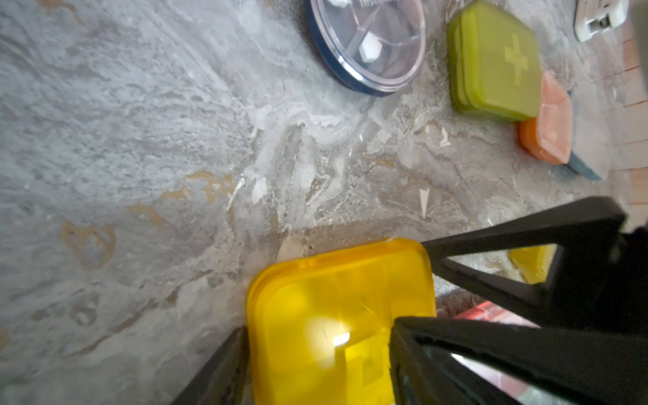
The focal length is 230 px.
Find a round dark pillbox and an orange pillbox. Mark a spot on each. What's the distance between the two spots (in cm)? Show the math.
Round dark pillbox: pixel (368, 46), depth ≈ 10.9 cm
Orange pillbox: pixel (547, 122), depth ≈ 19.3 cm
Offset across the image ≈ 17.1 cm
Depth offset = 19.3 − 10.9 = 8.4 cm
Straight-line distance = √(offset across the image² + depth offset²) = √(17.1² + 8.4²) = 19.1 cm
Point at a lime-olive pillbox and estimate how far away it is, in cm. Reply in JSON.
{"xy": [494, 59], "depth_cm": 15.2}
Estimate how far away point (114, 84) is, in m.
0.08
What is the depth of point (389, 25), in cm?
11.5
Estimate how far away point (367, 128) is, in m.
0.13
